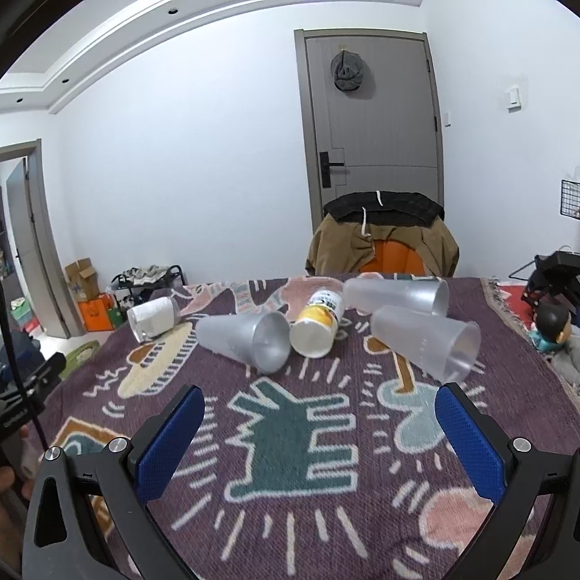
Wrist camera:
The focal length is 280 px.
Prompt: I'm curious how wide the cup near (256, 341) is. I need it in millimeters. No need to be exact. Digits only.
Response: 68

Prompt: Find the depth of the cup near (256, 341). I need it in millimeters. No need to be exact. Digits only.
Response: 342

